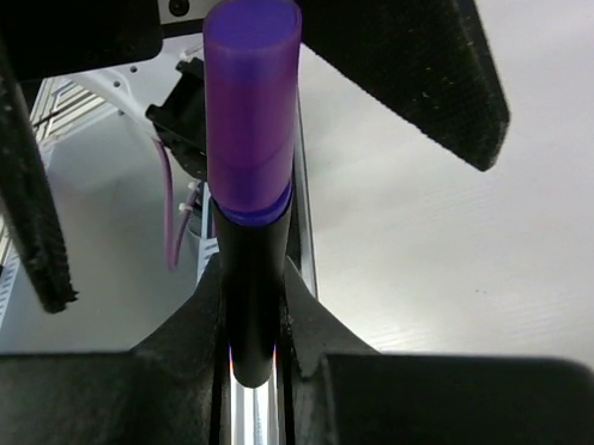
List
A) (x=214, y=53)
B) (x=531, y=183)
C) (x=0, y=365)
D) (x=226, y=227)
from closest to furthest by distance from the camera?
(x=0, y=365) < (x=214, y=53) < (x=226, y=227) < (x=531, y=183)

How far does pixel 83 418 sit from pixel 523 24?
491 millimetres

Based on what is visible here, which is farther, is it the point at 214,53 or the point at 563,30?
the point at 563,30

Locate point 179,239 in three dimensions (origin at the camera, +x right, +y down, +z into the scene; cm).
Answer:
(-13.0, 1.9, 50.8)

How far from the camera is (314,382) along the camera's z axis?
0.044 m

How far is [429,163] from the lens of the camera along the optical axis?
410 mm

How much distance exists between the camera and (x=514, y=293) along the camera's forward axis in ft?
1.086

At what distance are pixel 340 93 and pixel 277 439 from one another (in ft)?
1.112

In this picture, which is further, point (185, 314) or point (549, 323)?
point (549, 323)

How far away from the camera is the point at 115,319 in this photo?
509 millimetres

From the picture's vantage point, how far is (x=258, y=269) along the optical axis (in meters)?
0.100

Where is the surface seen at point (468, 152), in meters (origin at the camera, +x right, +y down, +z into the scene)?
(0.033, -0.014, 0.092)

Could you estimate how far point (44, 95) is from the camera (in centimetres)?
90.8

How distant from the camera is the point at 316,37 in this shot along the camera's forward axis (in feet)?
0.413

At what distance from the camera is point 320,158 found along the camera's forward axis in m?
0.473

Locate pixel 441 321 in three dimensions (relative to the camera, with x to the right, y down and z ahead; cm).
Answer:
(10.3, 7.0, 34.6)

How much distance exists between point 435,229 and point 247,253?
308 millimetres

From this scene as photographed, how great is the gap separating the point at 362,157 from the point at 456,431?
426 mm

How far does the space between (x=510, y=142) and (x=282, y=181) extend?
0.347 metres

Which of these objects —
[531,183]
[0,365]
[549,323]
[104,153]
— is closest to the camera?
[0,365]

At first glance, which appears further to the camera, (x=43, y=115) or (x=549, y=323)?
(x=43, y=115)

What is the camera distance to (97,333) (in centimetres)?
51.5

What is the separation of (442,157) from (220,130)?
36.0 cm
